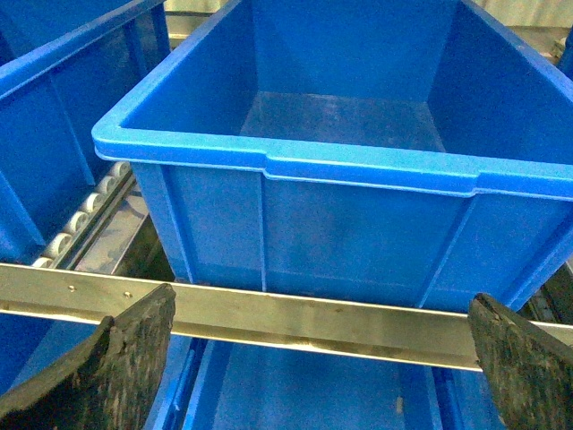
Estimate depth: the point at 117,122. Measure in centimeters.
22.2 centimeters

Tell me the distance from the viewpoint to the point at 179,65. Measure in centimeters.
30.8 centimeters

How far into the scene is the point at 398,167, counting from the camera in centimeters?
18.8 centimeters

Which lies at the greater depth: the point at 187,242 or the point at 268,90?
the point at 268,90

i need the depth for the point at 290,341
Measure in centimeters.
32.0 centimeters

